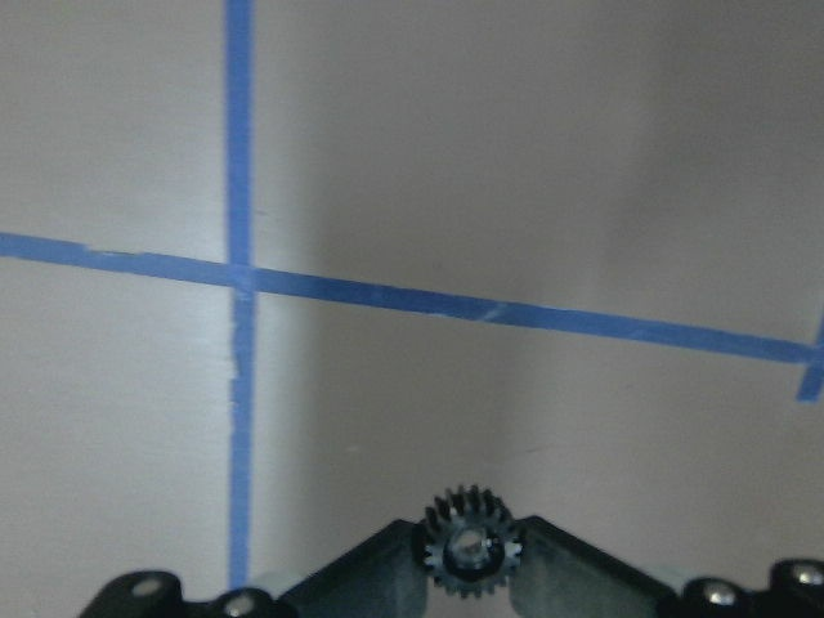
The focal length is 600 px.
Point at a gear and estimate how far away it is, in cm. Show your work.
Location: (473, 543)
Opposite edges: (426, 541), (519, 541)
Size in pixels = 519 - 426 = 93 px
Actual size ≈ 2.0 cm
Distance from the camera = focal length × actual size / size in pixels = 600 × 2.0 / 93 = 12.9 cm
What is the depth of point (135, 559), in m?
0.281
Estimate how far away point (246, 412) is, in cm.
25.8
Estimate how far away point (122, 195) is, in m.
0.232
